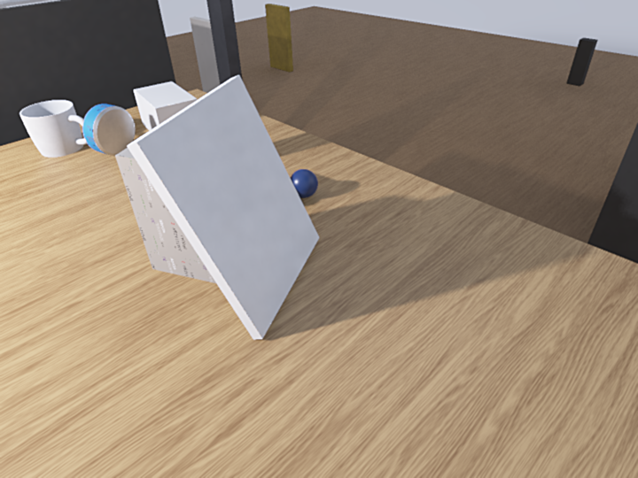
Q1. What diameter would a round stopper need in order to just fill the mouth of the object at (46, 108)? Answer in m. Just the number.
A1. 0.081

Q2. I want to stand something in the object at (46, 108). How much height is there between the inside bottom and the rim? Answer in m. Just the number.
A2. 0.073

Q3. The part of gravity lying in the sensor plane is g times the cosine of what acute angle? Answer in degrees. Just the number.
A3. 37

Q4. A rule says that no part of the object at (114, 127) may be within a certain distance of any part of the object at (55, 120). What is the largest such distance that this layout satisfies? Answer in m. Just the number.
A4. 0.012

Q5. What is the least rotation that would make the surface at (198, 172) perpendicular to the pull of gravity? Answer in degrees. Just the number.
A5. 67

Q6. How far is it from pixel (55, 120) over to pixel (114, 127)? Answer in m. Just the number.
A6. 0.099

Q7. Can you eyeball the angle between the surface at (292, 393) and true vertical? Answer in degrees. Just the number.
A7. 90

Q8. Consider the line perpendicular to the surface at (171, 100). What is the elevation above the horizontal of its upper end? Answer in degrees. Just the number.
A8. 88

